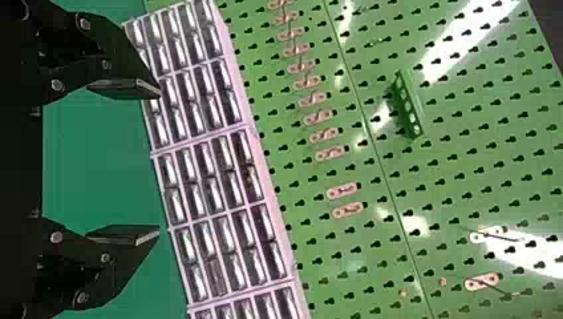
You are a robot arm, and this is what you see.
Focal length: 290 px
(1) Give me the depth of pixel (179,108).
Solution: Looks like 62.9 centimetres.
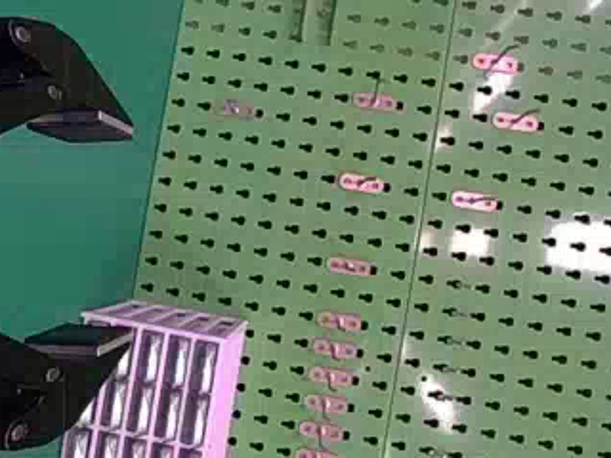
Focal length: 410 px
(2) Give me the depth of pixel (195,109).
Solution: Looks like 76.2 centimetres.
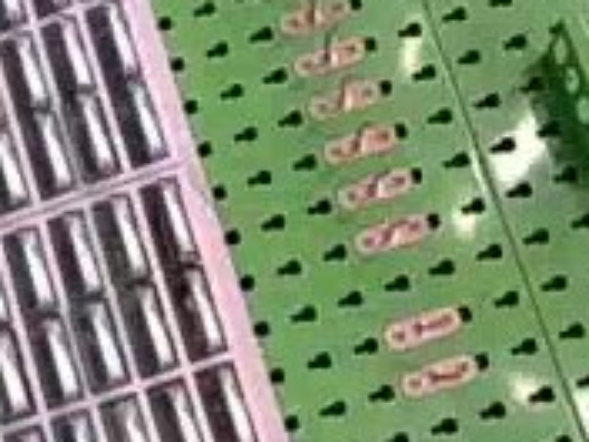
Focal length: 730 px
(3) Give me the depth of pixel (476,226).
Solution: Looks like 74.2 centimetres.
